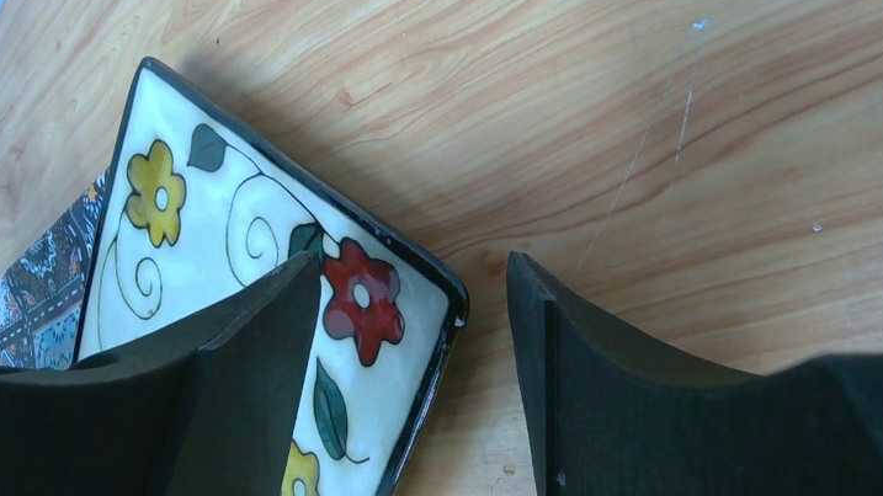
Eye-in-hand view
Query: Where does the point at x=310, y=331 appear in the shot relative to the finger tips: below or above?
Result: Below.
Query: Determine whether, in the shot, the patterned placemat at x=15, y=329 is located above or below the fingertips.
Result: Below.
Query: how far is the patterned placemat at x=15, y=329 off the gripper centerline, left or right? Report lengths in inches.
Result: Left by 12.6in.
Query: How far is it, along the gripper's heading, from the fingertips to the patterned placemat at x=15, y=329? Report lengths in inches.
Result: Roughly 4.0in.
